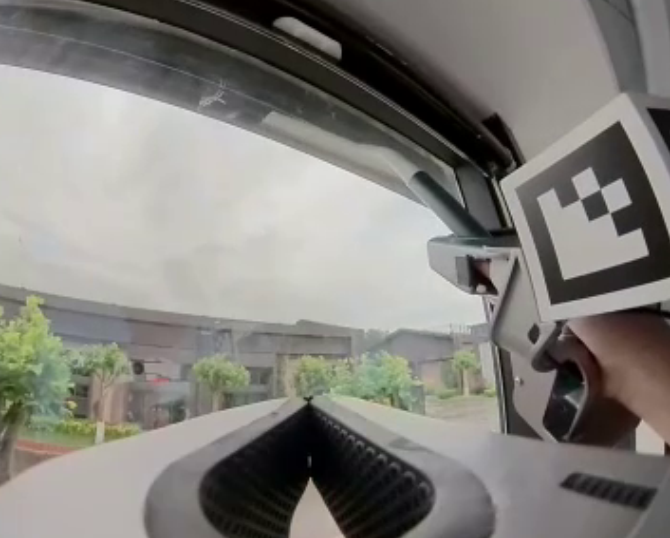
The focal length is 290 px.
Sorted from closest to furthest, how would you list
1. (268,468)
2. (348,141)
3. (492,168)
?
(268,468) → (348,141) → (492,168)

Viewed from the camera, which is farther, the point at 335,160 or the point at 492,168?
the point at 492,168

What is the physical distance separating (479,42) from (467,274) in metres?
0.455

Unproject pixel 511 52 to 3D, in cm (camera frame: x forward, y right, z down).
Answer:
(38.6, 31.5, -36.8)

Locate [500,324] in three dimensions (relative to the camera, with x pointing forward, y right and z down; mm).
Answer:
(134, 83, 28)

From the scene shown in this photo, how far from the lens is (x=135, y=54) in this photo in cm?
21.7

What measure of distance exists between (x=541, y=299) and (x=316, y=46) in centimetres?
29.7

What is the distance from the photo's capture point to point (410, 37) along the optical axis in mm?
373

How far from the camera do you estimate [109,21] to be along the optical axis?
0.197 metres

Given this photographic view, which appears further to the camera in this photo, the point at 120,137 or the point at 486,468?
the point at 120,137

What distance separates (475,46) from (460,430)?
0.552 m

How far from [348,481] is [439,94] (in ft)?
1.392

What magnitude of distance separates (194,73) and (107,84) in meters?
0.097

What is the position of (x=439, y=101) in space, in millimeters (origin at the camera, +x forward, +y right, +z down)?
(349, 146, -226)

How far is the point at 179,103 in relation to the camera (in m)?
0.242

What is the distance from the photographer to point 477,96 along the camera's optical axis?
1.589 feet

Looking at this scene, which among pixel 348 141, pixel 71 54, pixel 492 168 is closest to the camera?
pixel 71 54

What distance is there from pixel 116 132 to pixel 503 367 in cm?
58.7

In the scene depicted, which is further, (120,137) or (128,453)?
(120,137)

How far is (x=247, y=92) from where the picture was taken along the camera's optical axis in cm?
29.4

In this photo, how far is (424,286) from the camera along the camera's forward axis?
0.398 metres

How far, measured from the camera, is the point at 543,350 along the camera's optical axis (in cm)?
11.1

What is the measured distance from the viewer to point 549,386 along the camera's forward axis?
0.427 feet
